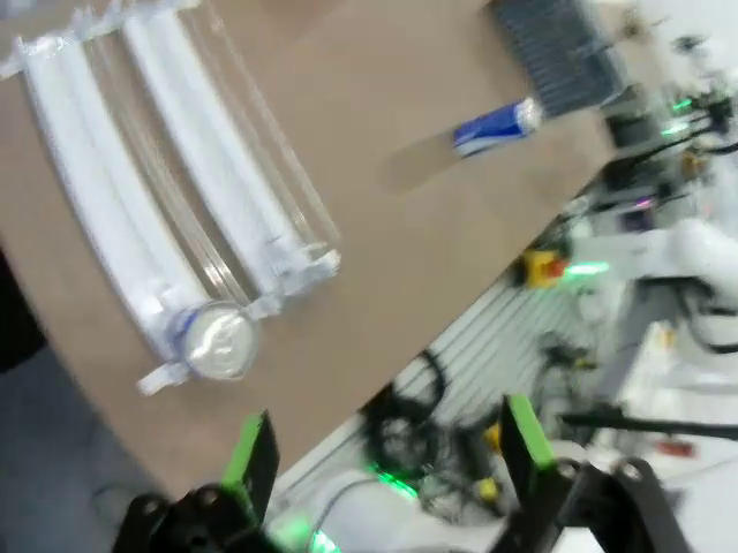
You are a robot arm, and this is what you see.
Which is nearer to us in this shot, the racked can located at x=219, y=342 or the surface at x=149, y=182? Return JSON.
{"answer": "racked can located at x=219, y=342"}
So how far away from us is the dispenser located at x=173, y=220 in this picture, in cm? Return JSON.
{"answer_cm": 36.4}
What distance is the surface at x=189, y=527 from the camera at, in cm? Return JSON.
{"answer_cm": 8.2}
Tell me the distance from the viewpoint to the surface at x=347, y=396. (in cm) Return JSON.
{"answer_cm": 46.5}
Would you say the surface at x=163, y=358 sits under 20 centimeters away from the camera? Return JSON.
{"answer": false}
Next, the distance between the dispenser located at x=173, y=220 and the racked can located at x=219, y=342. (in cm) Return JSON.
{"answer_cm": 17.7}
